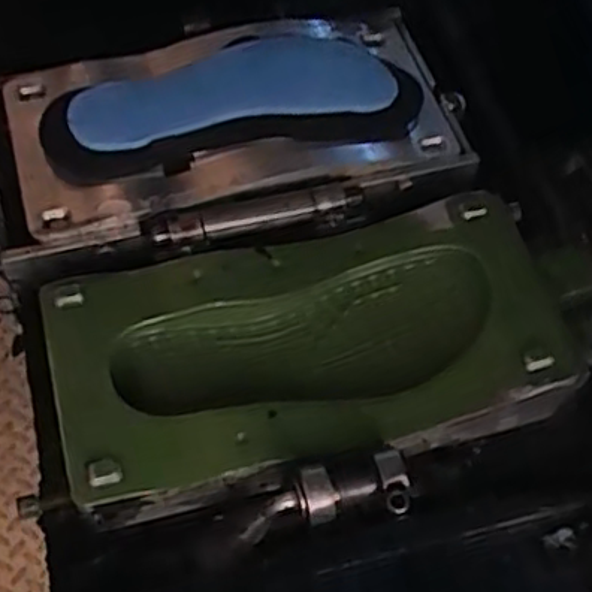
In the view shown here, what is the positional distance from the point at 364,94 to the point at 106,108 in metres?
0.20

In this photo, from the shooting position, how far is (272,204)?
629 mm

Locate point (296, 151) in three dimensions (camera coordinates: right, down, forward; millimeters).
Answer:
(1, -107, 648)

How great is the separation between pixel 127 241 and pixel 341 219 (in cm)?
15.8

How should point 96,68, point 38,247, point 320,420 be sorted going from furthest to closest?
point 96,68 > point 38,247 > point 320,420

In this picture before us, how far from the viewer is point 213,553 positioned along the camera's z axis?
648 millimetres

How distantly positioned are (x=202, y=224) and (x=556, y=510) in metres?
0.36

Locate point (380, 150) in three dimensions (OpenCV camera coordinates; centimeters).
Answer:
(6.5, -11.0, 66.2)

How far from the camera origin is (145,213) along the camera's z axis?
0.62 meters

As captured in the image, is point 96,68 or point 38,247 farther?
point 96,68

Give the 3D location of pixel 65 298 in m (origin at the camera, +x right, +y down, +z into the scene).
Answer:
(-0.160, 0.002, 0.589)

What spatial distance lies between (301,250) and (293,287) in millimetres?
31

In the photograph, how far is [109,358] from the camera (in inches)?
22.75

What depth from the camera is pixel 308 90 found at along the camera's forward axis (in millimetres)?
658

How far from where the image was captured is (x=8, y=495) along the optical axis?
4.570 ft

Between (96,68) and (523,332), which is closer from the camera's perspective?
(523,332)

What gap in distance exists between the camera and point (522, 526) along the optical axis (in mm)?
664

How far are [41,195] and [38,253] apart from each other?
50 millimetres

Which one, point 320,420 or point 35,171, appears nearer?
point 320,420

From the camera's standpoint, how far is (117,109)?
0.65 m

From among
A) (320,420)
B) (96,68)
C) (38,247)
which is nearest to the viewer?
(320,420)

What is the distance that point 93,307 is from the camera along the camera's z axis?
1.939 feet

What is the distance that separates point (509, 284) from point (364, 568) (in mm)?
252
